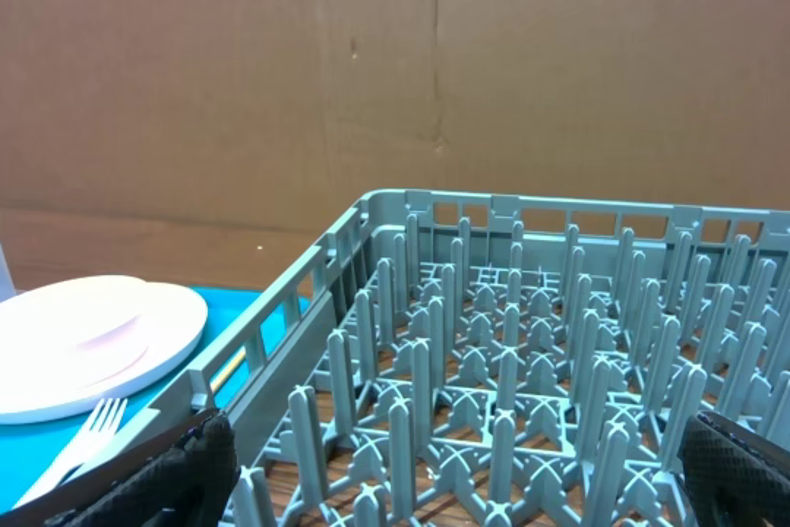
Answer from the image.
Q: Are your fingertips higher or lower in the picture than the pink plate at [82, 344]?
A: In the picture, the fingertips appear lower than the pink plate at [82, 344].
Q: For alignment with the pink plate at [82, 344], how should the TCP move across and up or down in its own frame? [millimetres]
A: Shift 272 millimetres to the left and 124 millimetres down.
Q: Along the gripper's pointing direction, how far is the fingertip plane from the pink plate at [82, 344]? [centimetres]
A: 21.0 centimetres along the approach axis.
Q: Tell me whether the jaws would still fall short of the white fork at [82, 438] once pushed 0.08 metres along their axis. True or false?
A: true
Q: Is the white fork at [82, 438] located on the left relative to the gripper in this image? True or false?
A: true
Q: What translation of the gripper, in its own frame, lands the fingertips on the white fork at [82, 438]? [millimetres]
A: The fingertips will meet the white fork at [82, 438] after a gripper-frame move of 253 millimetres to the left, 167 millimetres down and 164 millimetres forward.
